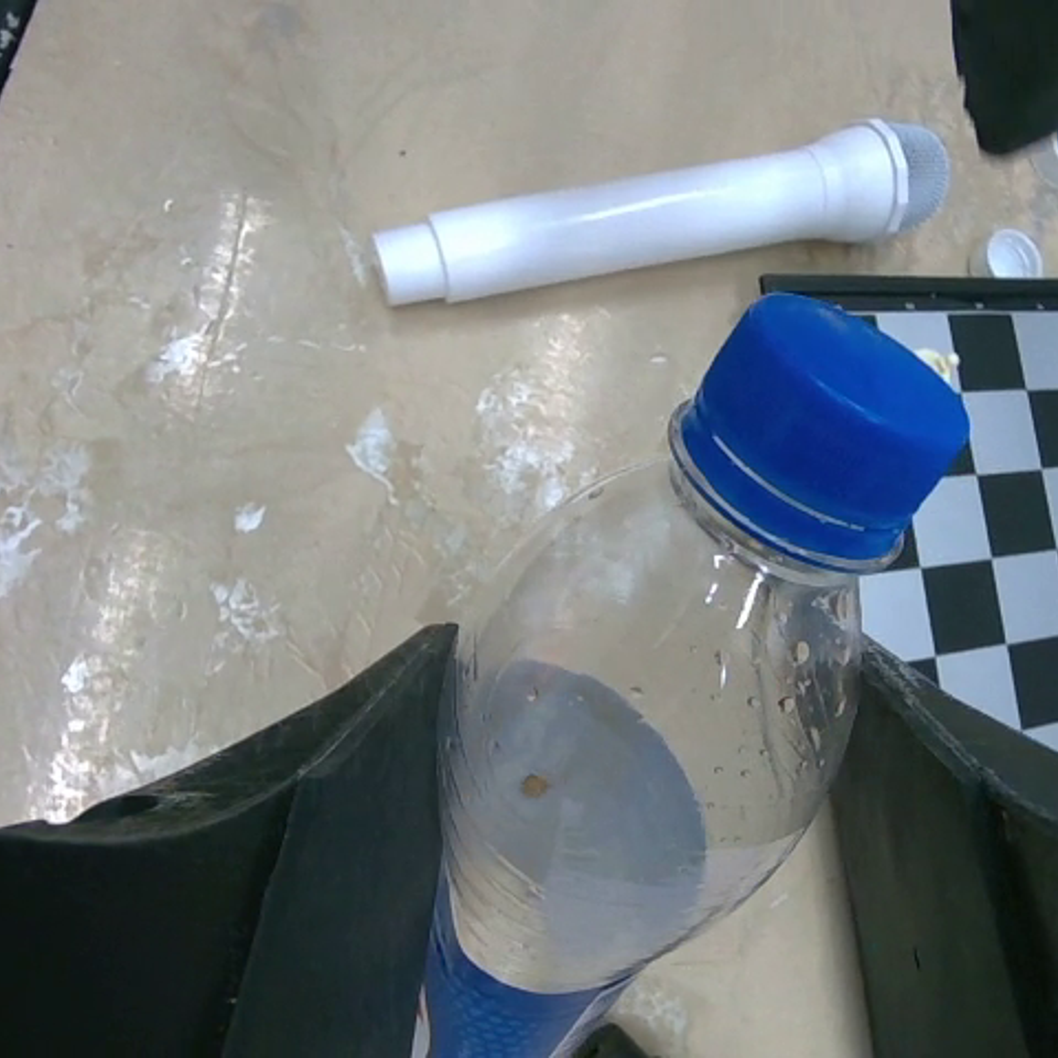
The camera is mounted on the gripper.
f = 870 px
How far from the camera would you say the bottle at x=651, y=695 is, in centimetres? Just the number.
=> 10.6
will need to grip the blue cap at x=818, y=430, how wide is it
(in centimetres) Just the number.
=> 2.8
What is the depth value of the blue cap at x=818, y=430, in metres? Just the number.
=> 0.089
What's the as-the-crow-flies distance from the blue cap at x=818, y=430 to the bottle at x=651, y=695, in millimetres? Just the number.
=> 39
